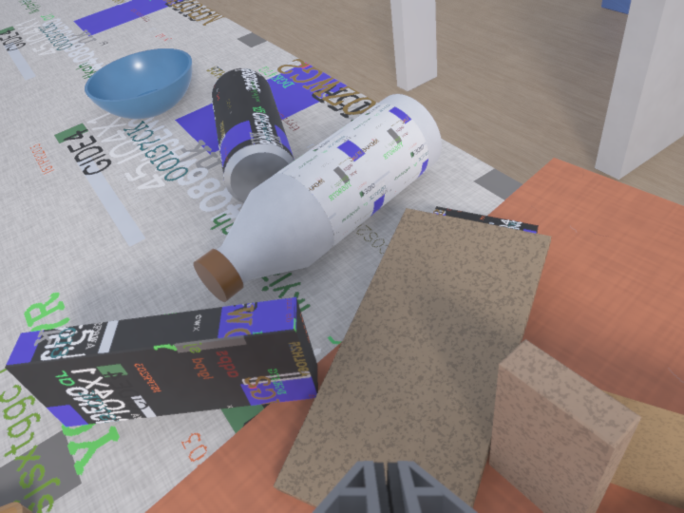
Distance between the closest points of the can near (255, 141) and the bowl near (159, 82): 0.052 m
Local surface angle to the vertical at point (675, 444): 0 degrees
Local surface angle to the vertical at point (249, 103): 78 degrees
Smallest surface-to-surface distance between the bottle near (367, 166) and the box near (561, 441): 0.149 m
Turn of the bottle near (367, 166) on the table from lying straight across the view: 46 degrees
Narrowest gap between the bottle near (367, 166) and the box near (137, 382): 0.036 m
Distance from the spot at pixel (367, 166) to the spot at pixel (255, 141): 0.087 m
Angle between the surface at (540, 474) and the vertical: 0 degrees
